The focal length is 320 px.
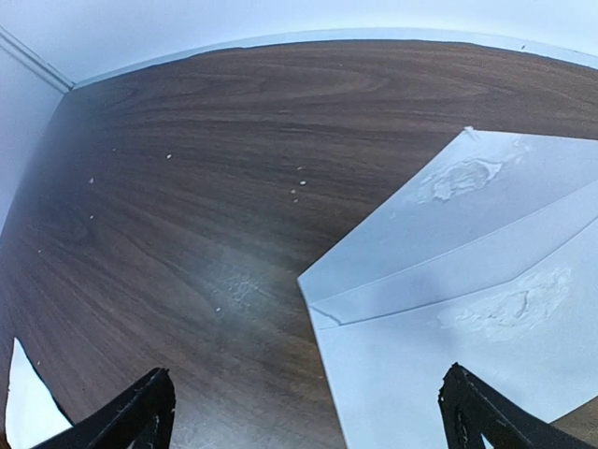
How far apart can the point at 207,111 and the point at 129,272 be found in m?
0.161

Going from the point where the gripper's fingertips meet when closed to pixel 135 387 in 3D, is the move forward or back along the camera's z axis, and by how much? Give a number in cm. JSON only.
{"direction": "back", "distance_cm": 1.7}

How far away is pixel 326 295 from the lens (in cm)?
17.3

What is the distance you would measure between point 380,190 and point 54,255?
1.250 ft

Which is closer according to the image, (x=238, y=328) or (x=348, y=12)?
(x=238, y=328)

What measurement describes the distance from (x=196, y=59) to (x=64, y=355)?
1.177 ft

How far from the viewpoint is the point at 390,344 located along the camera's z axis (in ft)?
0.506

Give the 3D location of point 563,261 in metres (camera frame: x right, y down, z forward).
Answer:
(0.142, 0.021, 0.131)

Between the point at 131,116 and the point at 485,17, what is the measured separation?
38.6cm

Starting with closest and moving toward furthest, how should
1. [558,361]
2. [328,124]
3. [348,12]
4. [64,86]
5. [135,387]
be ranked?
[135,387] → [558,361] → [328,124] → [348,12] → [64,86]

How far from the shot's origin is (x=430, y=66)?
0.203m

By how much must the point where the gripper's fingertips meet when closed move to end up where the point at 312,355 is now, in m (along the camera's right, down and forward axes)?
(0.003, 0.020, 0.076)

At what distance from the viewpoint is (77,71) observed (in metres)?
0.482

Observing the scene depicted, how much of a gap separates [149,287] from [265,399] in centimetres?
12.9

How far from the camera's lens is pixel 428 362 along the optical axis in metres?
0.144

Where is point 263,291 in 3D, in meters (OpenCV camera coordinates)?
(-0.025, 0.042, 0.192)

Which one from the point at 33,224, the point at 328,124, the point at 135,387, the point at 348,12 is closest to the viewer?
the point at 135,387

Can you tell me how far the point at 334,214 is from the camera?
0.630ft

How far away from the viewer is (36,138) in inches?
20.62

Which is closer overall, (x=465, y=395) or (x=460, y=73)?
(x=465, y=395)

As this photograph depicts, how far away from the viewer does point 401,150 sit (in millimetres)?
190

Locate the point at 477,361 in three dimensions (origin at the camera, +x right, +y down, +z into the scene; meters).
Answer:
(0.089, 0.071, 0.134)

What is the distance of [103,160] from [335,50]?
0.951 ft

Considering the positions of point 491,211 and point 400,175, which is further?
point 400,175

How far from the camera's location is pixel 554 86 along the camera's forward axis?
0.529 ft

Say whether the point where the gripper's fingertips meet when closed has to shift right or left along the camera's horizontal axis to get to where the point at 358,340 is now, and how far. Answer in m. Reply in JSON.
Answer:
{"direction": "right", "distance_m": 0.028}

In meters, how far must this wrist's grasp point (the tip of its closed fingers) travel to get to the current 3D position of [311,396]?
0.080
